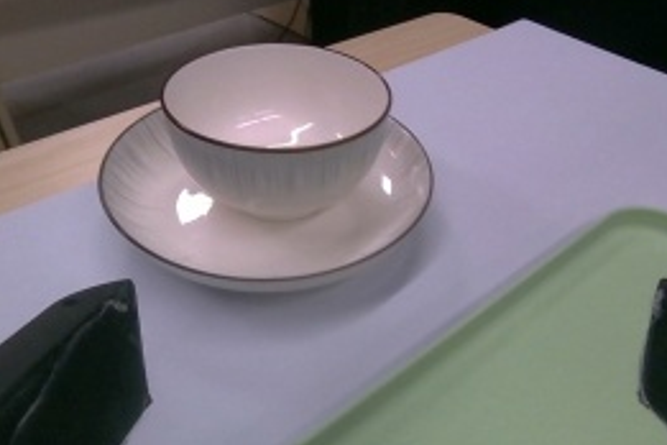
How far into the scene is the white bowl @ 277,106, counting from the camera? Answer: 32.5 cm
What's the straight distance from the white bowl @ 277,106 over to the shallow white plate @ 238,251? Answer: 9.2 cm
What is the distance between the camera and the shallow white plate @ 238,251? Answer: 29.7 cm
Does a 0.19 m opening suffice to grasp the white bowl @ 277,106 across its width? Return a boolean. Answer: true
